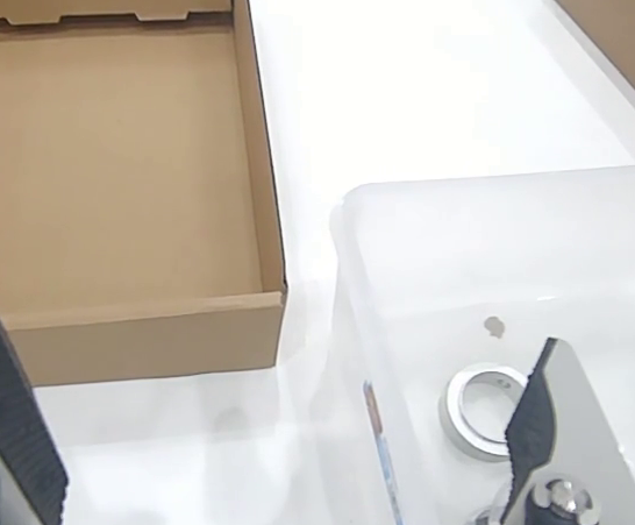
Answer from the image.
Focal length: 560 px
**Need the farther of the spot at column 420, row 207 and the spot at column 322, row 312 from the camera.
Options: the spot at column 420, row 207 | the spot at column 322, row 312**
the spot at column 322, row 312

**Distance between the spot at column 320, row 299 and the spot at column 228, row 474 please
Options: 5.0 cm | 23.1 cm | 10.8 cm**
10.8 cm

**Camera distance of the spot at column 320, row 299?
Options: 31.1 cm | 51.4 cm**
31.1 cm

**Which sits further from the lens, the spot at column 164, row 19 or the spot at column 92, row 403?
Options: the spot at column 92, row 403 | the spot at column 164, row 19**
the spot at column 164, row 19

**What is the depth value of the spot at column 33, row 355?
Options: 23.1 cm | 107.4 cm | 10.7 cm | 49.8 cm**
23.1 cm

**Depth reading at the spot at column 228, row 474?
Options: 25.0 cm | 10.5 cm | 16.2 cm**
25.0 cm

